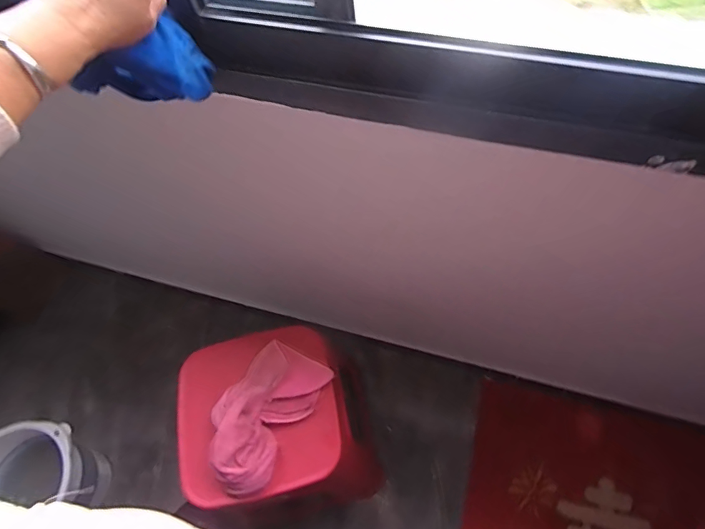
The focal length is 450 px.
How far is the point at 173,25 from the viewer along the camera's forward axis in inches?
17.93

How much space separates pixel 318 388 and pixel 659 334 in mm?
1143

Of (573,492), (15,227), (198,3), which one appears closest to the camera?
(198,3)

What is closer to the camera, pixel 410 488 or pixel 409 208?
pixel 410 488

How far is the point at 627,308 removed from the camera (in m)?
1.388

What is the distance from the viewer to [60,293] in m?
1.592

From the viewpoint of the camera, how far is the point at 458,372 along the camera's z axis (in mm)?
1331

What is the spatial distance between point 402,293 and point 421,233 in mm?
252

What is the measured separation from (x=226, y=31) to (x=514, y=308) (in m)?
1.427

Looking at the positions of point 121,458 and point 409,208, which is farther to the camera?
point 409,208

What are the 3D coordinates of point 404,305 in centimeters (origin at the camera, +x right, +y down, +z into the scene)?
(20.8, 16.1, 175.0)

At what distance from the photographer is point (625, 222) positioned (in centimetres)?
146.1

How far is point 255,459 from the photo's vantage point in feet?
2.538

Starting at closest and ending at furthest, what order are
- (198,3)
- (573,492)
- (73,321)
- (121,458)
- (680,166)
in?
(680,166)
(198,3)
(573,492)
(121,458)
(73,321)

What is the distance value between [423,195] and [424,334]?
54.4cm

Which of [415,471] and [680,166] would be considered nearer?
[680,166]

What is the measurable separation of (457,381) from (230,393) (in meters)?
0.739

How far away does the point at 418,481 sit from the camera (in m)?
1.223

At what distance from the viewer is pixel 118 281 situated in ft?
5.434

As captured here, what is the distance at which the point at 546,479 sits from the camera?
1.185 m

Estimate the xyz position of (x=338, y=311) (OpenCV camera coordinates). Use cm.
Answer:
(-5.5, 19.0, 180.4)

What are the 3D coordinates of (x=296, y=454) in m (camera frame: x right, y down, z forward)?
(-0.099, 0.338, 0.811)

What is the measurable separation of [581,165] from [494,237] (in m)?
0.370
